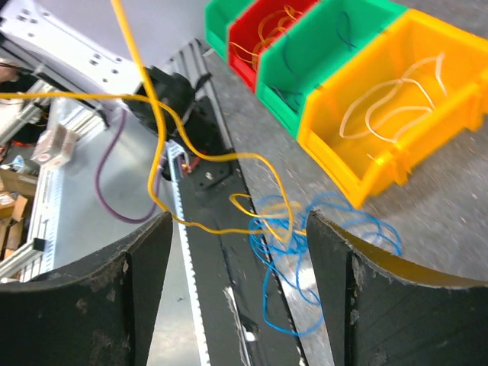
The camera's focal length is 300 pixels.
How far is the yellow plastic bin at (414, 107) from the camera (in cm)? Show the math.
Physical size ≈ 13.1 cm
Edges: (359, 52), (440, 146)
Apparent size = √((440 - 359)² + (146 - 52)²) = 124 px
Distance from the camera = focal length · physical size / apparent size = 300 · 13.1 / 124 = 31.7 cm
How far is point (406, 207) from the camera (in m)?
0.312
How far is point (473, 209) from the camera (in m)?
0.280
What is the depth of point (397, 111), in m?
0.353
